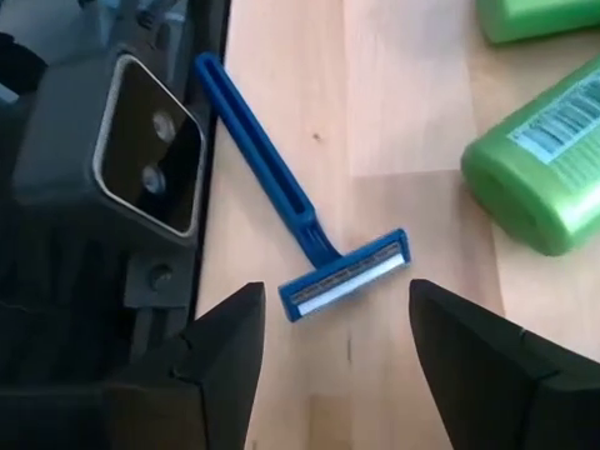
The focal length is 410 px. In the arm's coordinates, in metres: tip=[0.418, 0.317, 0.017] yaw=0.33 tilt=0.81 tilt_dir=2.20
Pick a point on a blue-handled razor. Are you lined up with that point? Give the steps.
Blue-handled razor: pixel (345, 273)
Where the gripper would land if lowered straight down: (347, 297)
Error right in the image ~ 0.000 m
Error up in the image ~ 0.006 m
Image right, in the arm's axes = (cos(yaw), sin(yaw)) = (cos(0.33), sin(0.33)) = (0.946, 0.324)
Image up, in the arm's axes = (-sin(yaw), cos(yaw)) = (-0.324, 0.946)
Move = error right * image right + error up * image up = 0.000 * (0.946, 0.324) + 0.006 * (-0.324, 0.946) = (-0.002, 0.006) m
Goal = tip + move = (0.418, 0.317) + (-0.002, 0.006) = (0.416, 0.323) m
Length of the move = sqrt((-0.002)**2 + 0.006**2) = 0.006 m
Lined up (within 0.02 m)? 0.006 < 0.02, so yes
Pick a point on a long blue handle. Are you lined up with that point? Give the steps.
Long blue handle: pixel (290, 200)
Where the gripper would land if lowered straight down: (347, 297)
Error right in the image ~ -0.020 m
Error up in the image ~ 0.037 m
Image right, in the arm's axes = (cos(yaw), sin(yaw)) = (cos(0.33), sin(0.33)) = (0.946, 0.324)
Image up, in the arm's axes = (-sin(yaw), cos(yaw)) = (-0.324, 0.946)
Move = error right * image right + error up * image up = -0.020 * (0.946, 0.324) + 0.037 * (-0.324, 0.946) = (-0.031, 0.029) m
Goal = tip + move = (0.418, 0.317) + (-0.031, 0.029) = (0.387, 0.346) m
Length of the move = sqrt((-0.031)**2 + 0.029**2) = 0.042 m
Lined up (within 0.02 m)? 0.042 >= 0.02, so no
